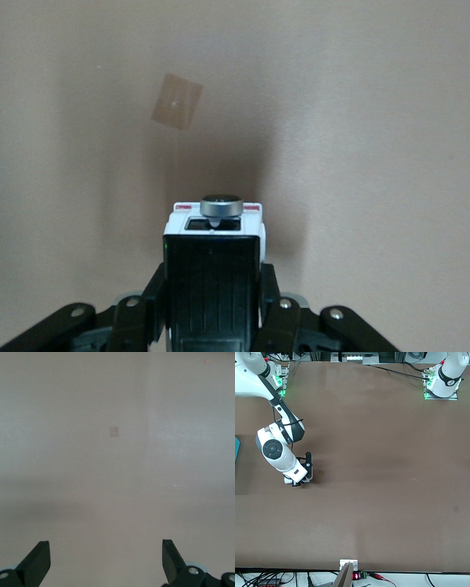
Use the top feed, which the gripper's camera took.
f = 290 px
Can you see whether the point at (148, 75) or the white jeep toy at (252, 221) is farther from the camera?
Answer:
the point at (148, 75)
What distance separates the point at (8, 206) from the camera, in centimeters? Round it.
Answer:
Estimated at 18 cm.
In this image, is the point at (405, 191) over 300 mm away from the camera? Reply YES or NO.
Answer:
NO
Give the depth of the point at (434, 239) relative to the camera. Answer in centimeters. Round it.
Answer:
Its depth is about 18 cm.
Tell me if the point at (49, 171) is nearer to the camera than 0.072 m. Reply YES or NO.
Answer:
NO
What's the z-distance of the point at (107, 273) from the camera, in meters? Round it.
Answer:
Looks like 0.18 m.
